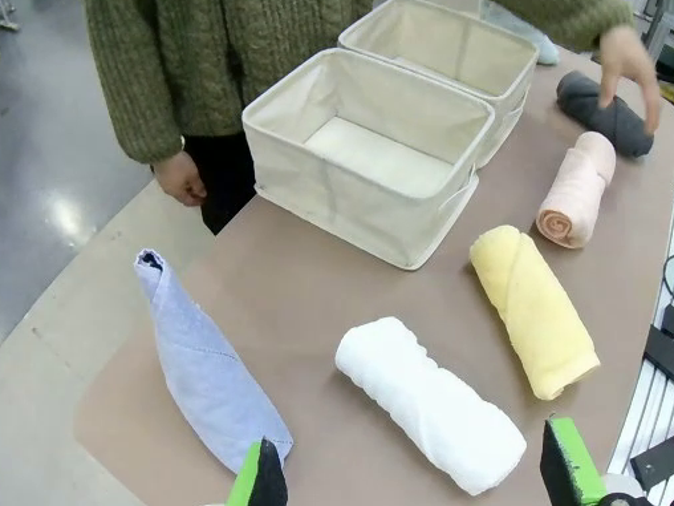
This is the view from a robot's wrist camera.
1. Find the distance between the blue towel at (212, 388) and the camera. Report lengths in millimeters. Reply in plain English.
The blue towel at (212, 388) is at a depth of 443 millimeters.
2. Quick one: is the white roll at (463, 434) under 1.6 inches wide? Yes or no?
No
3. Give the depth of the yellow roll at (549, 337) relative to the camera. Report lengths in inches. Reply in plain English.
In this image, the depth of the yellow roll at (549, 337) is roughly 20 inches.
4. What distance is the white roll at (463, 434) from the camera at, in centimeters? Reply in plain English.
Along the camera's viewing axis, the white roll at (463, 434) is 46 centimeters out.
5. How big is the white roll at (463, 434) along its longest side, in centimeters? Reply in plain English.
Measured along its longest side, the white roll at (463, 434) is about 22 centimeters.
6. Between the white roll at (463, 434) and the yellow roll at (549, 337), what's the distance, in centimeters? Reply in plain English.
The estimated distance from the yellow roll at (549, 337) to the white roll at (463, 434) is 15 centimeters.
